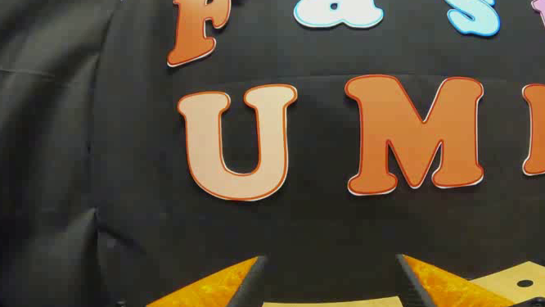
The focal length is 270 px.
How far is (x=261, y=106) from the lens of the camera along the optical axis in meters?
0.667

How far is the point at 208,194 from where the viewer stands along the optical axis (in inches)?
28.32

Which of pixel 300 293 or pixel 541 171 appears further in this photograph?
pixel 300 293

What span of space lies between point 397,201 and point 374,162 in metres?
0.148

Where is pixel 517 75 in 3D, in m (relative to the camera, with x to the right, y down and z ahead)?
(0.624, -0.235, 0.427)

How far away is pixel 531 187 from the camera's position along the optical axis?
45.3cm

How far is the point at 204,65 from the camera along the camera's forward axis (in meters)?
0.698

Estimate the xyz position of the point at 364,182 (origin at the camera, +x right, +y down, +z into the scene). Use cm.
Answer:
(22.6, 8.5, 61.5)

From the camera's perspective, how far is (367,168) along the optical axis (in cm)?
61.0

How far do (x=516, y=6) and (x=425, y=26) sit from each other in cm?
32.6

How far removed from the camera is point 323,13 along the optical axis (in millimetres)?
611

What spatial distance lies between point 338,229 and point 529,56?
779mm

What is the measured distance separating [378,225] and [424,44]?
0.569 meters

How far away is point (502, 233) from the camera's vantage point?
1.612 ft

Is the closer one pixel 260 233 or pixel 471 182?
pixel 471 182

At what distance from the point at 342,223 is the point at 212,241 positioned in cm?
38.2

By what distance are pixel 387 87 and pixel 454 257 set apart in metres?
0.571

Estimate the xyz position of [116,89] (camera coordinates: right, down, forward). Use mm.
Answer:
(-511, -217, 708)

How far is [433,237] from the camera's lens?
1.864 feet

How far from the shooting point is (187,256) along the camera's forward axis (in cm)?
73.7
